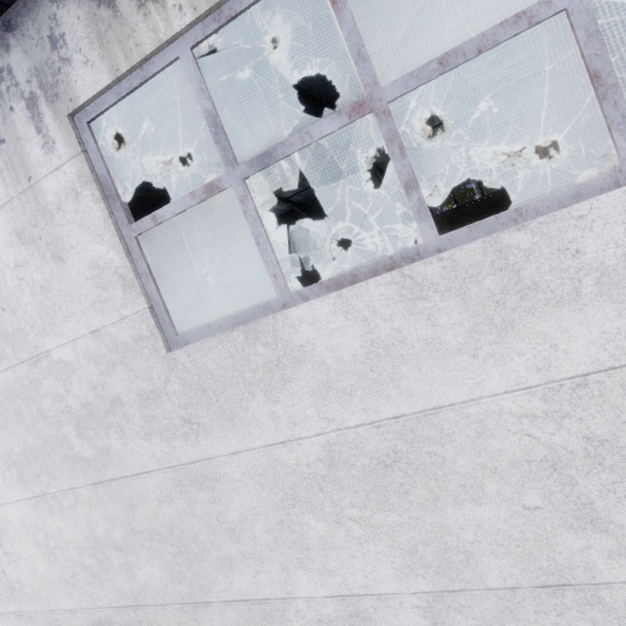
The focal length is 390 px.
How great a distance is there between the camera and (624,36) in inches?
296

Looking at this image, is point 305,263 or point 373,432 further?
point 305,263

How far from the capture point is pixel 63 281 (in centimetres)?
337

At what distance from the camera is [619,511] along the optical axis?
2502 millimetres

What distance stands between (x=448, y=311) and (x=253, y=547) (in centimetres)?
260

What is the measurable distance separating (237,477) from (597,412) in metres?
2.60

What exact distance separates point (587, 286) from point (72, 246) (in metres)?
3.81

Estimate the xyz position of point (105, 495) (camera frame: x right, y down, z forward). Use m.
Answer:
(-2.02, 1.76, 3.85)

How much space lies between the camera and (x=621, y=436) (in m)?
2.39

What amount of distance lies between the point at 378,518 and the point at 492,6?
9.54 metres

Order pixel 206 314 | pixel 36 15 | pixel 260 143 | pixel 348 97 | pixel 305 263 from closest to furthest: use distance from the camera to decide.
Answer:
pixel 36 15
pixel 348 97
pixel 260 143
pixel 206 314
pixel 305 263

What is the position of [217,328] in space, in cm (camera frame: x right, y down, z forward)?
(-77, 12, 309)

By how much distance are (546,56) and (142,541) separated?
14950 mm

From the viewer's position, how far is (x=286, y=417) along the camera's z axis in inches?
119

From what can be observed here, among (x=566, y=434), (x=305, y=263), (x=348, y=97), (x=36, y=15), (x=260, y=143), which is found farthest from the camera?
(x=305, y=263)

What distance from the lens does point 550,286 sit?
7.52 feet

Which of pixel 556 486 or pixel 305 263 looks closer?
pixel 556 486

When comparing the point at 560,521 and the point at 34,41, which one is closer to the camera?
the point at 560,521

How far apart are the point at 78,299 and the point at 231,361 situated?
157 centimetres

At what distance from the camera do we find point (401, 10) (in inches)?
242

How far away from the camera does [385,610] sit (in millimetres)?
3189

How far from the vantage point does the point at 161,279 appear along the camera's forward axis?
1697 centimetres

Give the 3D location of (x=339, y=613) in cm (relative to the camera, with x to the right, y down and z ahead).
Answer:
(20, 240, 333)
